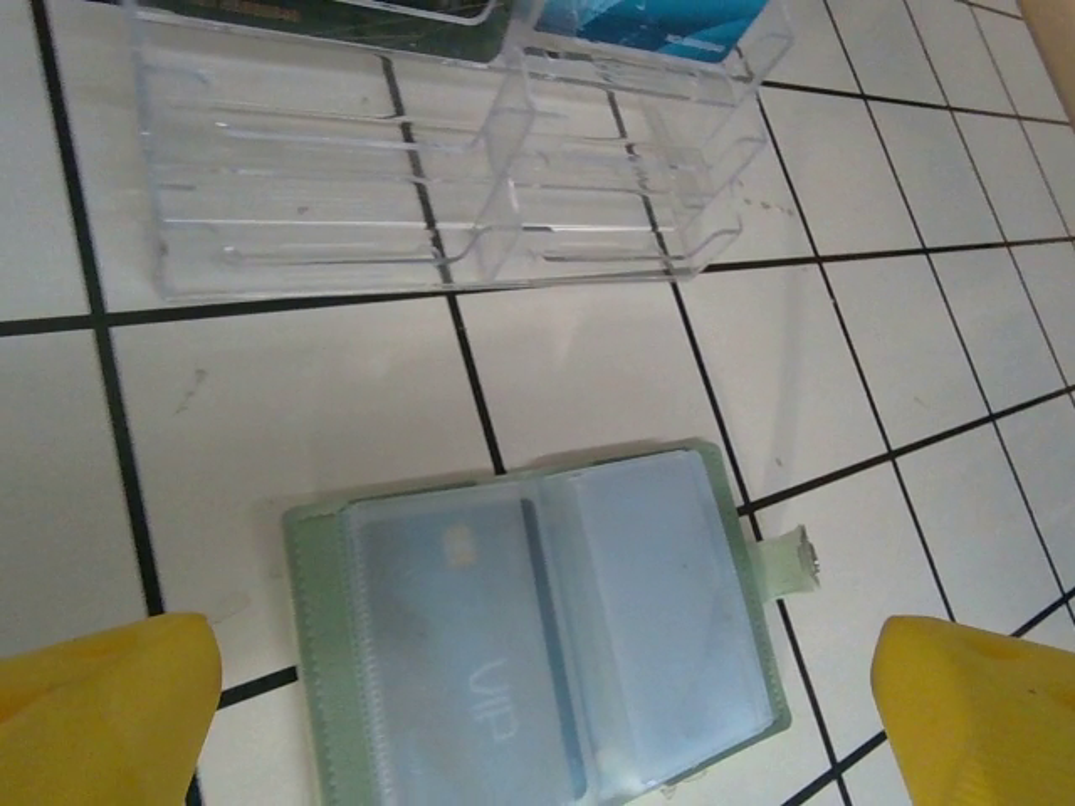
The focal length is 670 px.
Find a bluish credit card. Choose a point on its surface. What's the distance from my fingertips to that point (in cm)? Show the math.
Where the fingertips would meet: at (544, 648), depth ≈ 9.4 cm
Bluish credit card: at (450, 672), depth ≈ 18.1 cm
Forward = object depth - fingertip depth = 18.1 - 9.4 = 8.7 cm
Right of the fingertips ≈ -2.4 cm
Down from the fingertips ≈ 3.8 cm
Total distance = sqrt(forward^2 + right^2 + down^2) = sqrt(8.7^2 + (-2.4)^2 + 3.8^2) = 9.8 cm
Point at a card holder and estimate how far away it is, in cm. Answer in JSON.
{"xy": [538, 647], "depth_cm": 19.2}
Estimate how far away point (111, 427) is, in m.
0.164
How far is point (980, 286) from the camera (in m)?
0.394
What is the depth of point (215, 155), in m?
0.195
